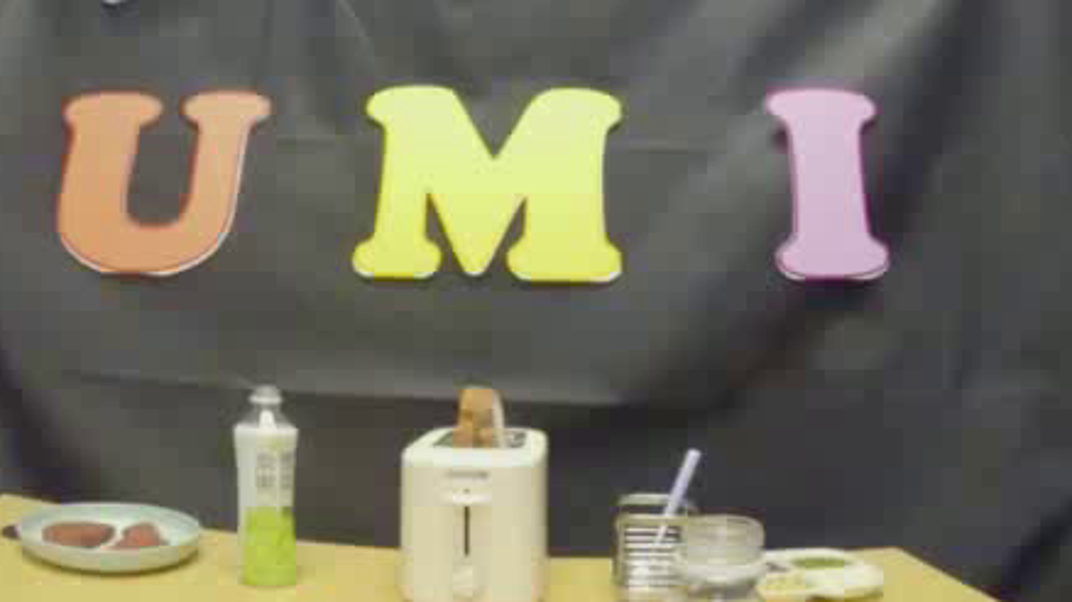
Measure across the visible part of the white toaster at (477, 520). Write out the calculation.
Real size: about 12.7 cm
Edges: (400, 520), (547, 520)
Apparent size = 547 - 400 = 147 px
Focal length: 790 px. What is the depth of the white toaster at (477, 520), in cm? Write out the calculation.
Depth = focal length * real size / apparent size = 790 * 12.7 / 147 = 68.3 cm
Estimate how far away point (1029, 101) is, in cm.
91.5
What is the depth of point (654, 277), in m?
0.98
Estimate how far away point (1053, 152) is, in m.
0.89
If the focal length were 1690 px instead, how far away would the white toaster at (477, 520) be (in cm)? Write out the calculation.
Depth = focal length * real size / apparent size = 1690 * 12.7 / 147 = 146.0 cm
